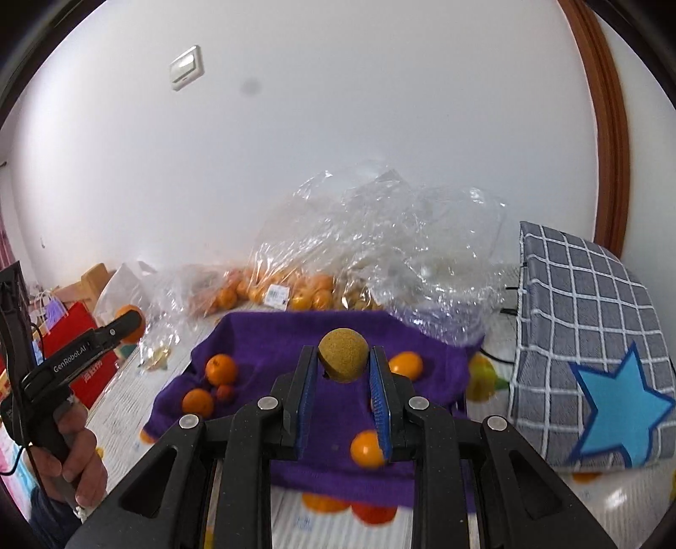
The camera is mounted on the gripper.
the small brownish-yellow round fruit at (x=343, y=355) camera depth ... 109 millimetres.
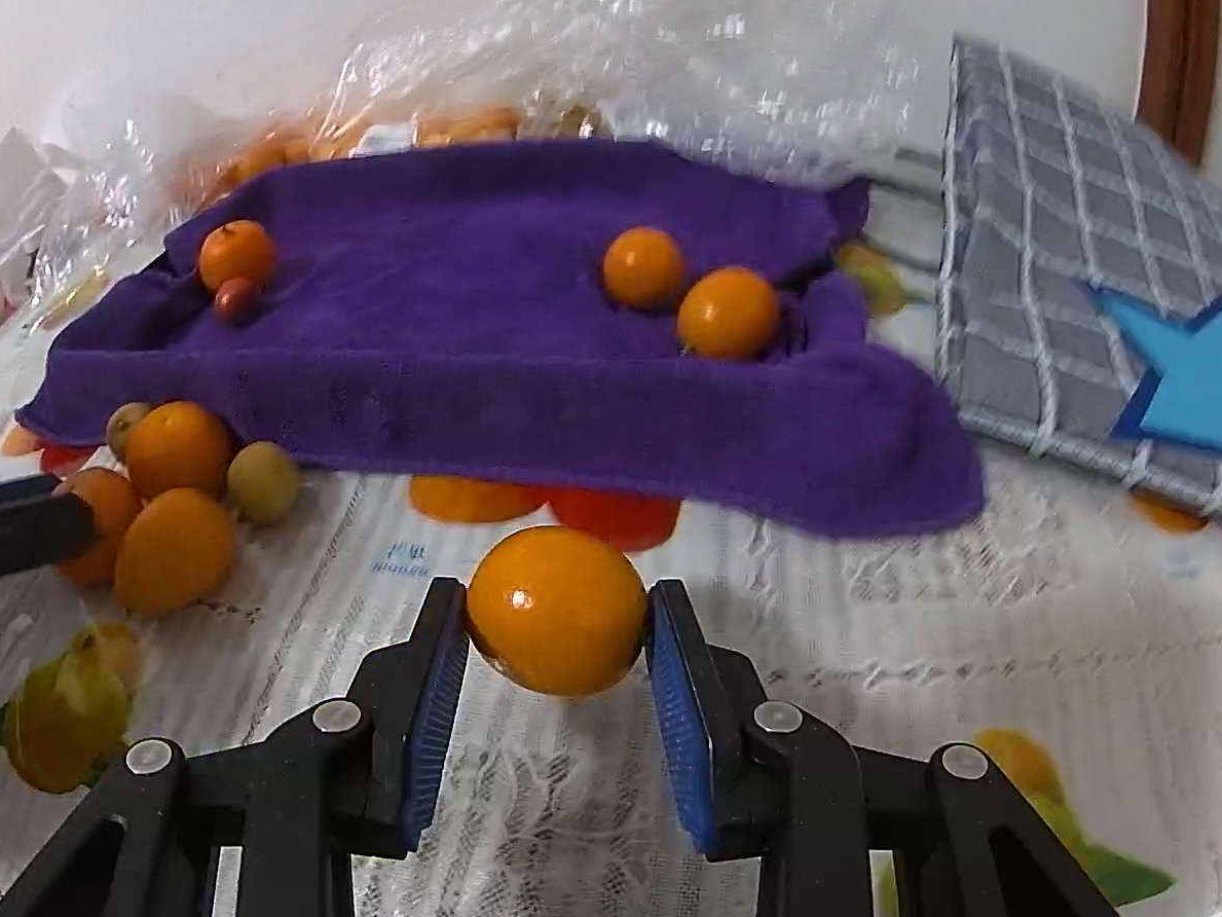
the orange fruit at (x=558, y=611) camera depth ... 105 millimetres.
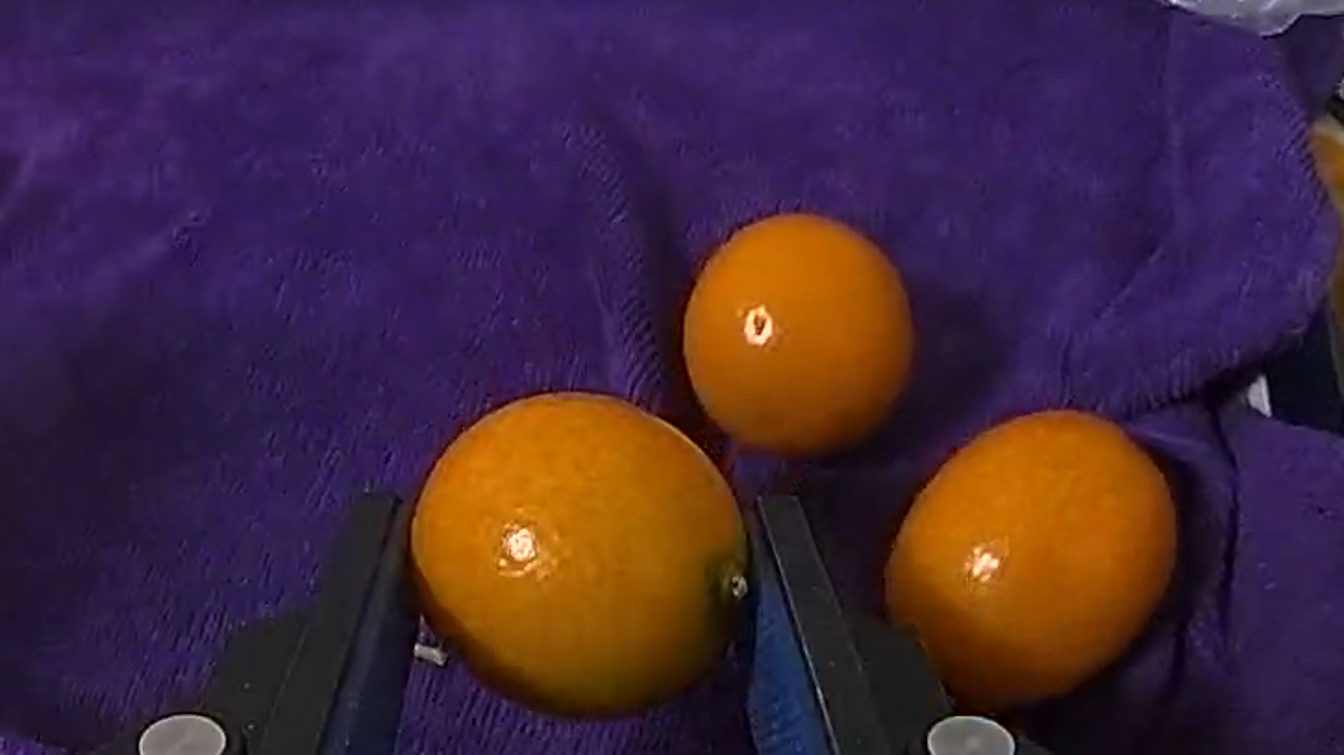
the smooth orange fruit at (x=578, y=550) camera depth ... 105 millimetres.
